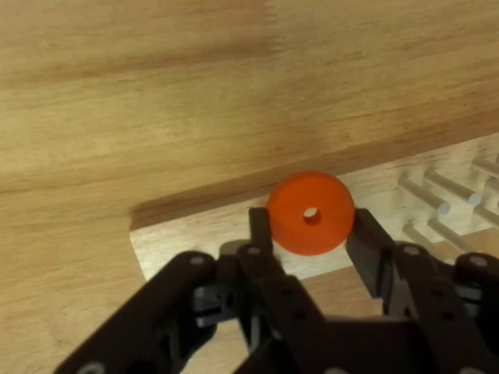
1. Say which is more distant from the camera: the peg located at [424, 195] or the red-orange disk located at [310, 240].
That's the peg.
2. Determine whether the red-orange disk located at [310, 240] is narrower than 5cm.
yes
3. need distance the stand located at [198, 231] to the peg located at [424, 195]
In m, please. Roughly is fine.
roughly 0.11m
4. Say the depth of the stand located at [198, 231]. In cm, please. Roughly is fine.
Its depth is about 19cm.
